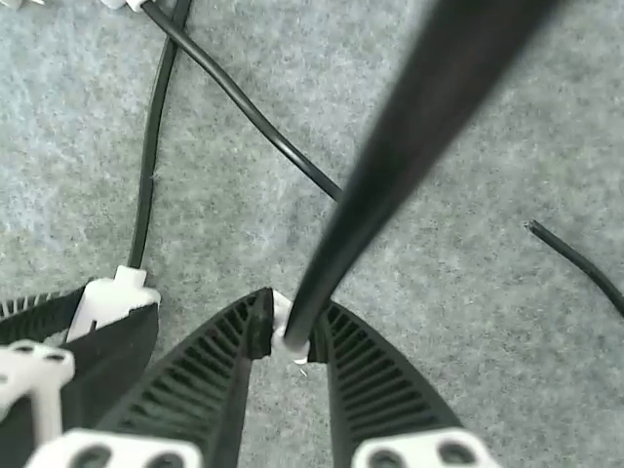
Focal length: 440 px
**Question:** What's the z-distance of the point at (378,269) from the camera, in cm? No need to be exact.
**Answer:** 19

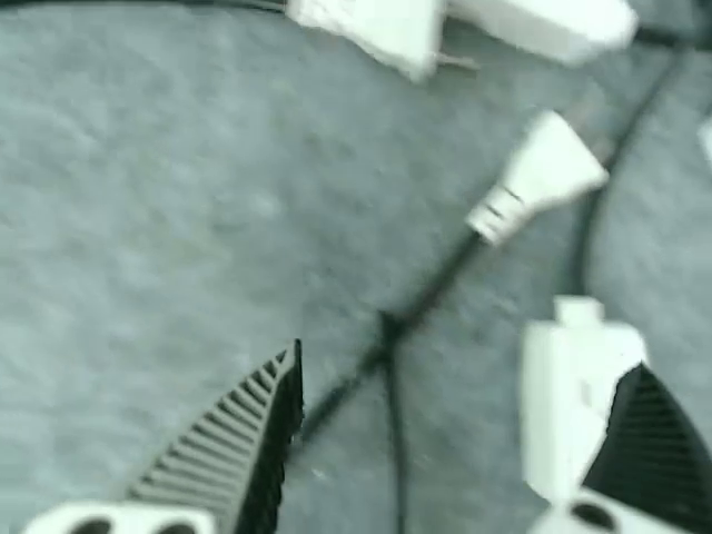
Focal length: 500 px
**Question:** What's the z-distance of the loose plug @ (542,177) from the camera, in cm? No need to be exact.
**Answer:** 14

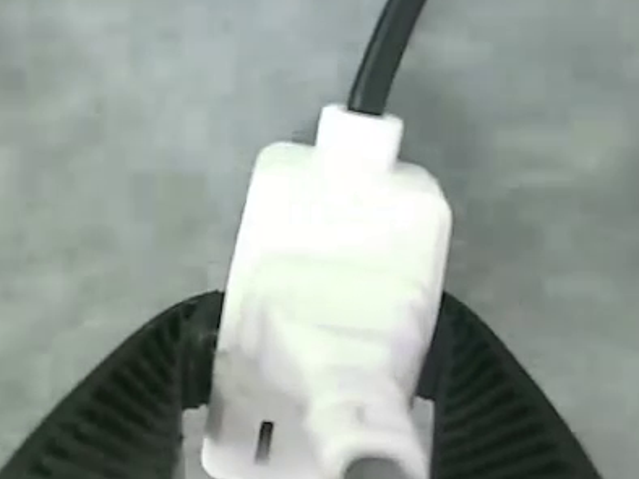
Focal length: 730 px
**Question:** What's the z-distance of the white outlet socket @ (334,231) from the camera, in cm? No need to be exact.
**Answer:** 10

